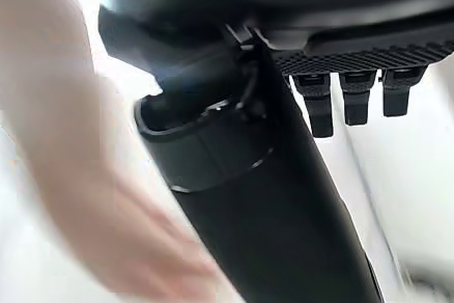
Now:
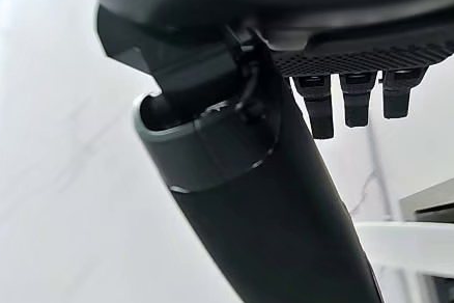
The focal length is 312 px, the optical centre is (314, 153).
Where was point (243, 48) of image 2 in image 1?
on the gripper
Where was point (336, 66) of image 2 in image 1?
on the gripper
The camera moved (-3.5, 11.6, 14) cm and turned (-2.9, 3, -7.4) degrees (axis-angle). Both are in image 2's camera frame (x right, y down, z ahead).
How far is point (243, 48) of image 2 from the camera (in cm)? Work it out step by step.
Same point in image 1: it moves with the camera, so can't triangulate
Depth ≈ 6.1 cm
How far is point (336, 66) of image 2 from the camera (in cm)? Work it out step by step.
Same point in image 1: it moves with the camera, so can't triangulate
Depth ≈ 8.1 cm
